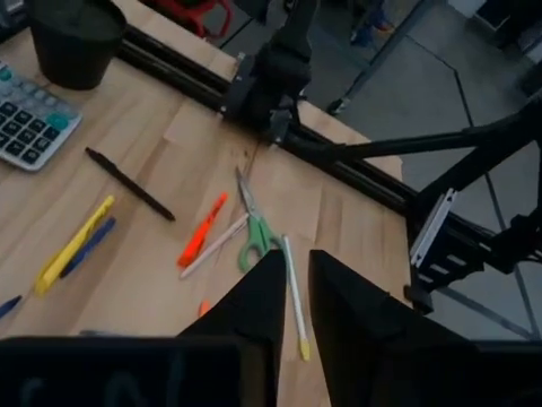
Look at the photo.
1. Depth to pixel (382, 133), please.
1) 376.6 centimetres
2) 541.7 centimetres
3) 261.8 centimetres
3
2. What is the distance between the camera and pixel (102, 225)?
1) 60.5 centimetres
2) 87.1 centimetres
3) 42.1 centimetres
3
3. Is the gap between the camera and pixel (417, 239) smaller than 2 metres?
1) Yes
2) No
1
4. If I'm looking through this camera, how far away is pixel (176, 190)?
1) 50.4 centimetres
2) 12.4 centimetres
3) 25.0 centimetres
1
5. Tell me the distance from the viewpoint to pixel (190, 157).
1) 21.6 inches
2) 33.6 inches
1
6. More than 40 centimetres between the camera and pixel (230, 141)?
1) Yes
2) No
1
